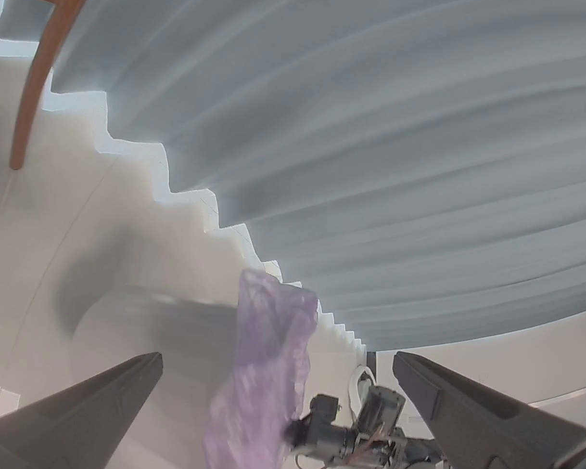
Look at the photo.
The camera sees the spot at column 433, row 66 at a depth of 35 centimetres.
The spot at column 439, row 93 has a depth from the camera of 44 centimetres.
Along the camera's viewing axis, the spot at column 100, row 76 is 41 centimetres out.
